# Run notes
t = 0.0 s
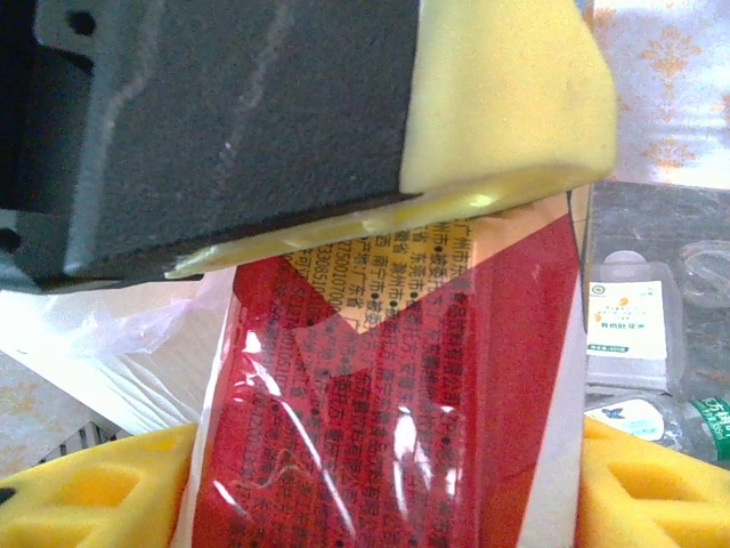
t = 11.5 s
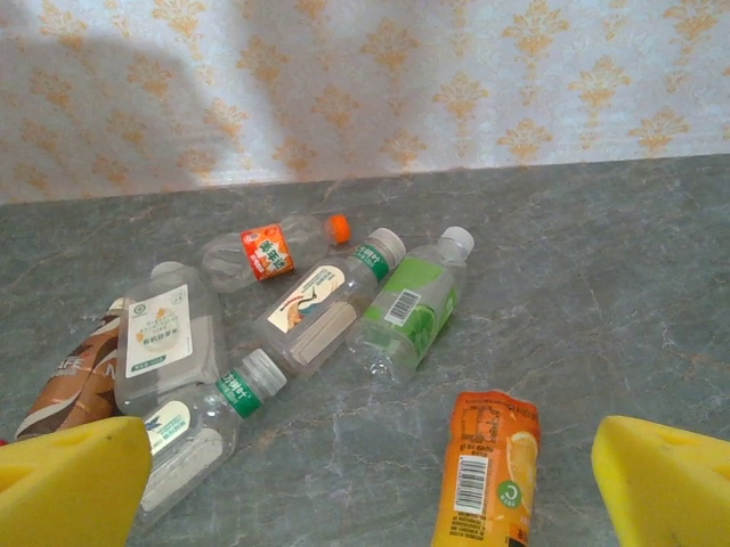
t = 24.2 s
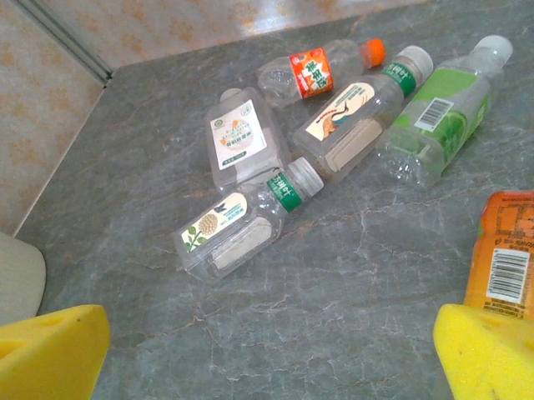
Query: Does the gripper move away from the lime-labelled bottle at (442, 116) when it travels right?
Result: Nope
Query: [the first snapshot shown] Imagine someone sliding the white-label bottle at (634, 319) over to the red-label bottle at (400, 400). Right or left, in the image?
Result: Left
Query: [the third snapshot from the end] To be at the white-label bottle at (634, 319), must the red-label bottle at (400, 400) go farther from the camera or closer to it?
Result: Farther
